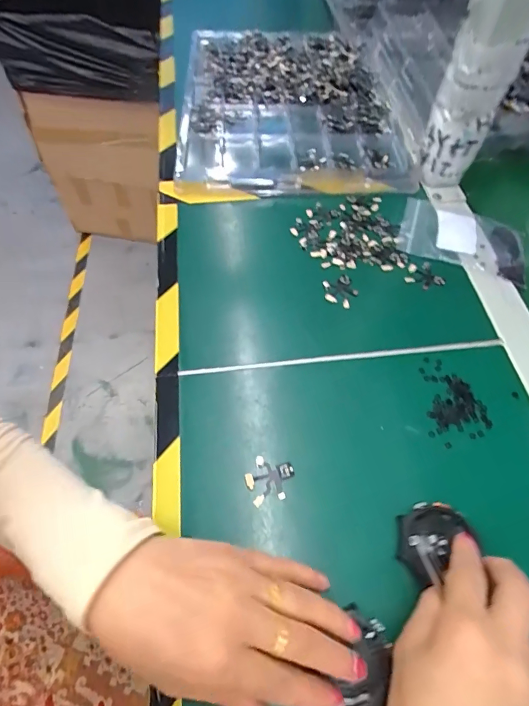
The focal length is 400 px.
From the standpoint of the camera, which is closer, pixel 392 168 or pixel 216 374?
pixel 216 374

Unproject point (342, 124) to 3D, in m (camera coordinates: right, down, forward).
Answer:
(0.102, -0.298, 0.526)

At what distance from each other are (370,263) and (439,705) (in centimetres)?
33.8

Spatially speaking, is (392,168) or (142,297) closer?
(392,168)

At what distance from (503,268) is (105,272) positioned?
147.7cm

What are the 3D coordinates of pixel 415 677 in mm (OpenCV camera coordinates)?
(73, 157, 195)

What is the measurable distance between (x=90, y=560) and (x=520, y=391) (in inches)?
13.24

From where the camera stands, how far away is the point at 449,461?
11.93 inches

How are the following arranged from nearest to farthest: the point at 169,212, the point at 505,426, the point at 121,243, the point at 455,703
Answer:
the point at 455,703
the point at 505,426
the point at 169,212
the point at 121,243

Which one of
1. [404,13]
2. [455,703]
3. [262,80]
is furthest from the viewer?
[404,13]

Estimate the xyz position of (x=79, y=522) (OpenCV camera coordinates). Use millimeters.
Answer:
(-106, 97, 232)

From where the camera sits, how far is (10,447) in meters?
0.276

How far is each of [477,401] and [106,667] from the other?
359 mm

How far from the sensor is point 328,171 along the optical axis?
47.4 centimetres

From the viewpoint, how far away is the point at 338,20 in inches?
27.17

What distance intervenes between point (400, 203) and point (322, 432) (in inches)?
11.60

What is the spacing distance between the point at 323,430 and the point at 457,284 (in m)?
0.208

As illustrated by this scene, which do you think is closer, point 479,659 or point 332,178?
point 479,659

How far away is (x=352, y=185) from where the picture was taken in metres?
0.464

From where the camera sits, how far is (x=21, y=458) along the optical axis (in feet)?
0.890

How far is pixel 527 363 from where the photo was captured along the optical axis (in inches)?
13.59

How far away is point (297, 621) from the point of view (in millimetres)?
214

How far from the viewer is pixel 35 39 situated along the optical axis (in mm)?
1104
